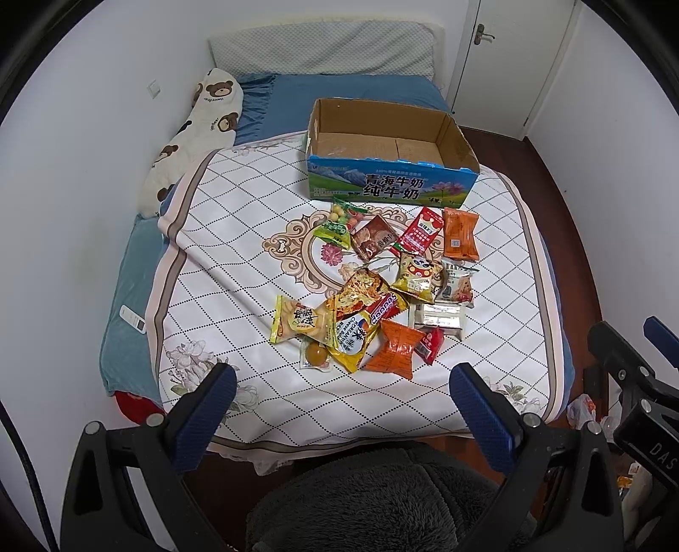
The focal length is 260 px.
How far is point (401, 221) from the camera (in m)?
0.412
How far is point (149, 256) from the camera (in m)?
0.703
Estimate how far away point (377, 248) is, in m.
0.399
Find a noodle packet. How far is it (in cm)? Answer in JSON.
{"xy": [394, 359], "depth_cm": 34.4}
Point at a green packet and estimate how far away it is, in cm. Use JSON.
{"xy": [345, 215], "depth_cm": 41.1}
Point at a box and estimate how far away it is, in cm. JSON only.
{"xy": [368, 150], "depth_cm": 48.7}
